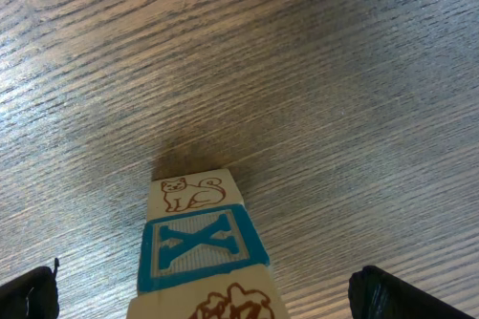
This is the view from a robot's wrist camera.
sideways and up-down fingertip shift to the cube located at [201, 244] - Left: 0 cm and up: 2 cm.
